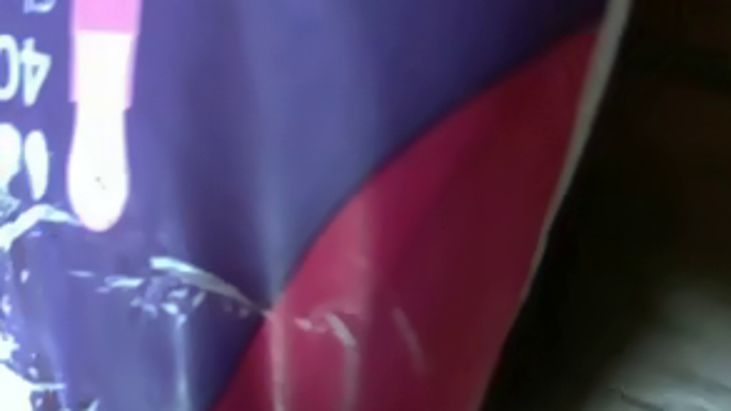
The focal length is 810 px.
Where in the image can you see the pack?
[173, 90]

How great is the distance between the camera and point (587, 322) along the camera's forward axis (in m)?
0.110

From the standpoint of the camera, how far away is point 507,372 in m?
0.119

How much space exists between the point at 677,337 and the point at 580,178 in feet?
0.071

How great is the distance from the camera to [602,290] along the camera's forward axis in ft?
0.354

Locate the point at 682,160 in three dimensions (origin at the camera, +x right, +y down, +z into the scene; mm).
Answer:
(35, -5, 99)

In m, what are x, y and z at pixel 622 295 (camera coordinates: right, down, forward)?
(0.031, 0.011, 0.107)

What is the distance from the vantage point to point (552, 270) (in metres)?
0.111

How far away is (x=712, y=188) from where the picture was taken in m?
0.098

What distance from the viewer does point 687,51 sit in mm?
95

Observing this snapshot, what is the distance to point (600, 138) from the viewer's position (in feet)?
0.337

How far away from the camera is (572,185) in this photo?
10.6cm
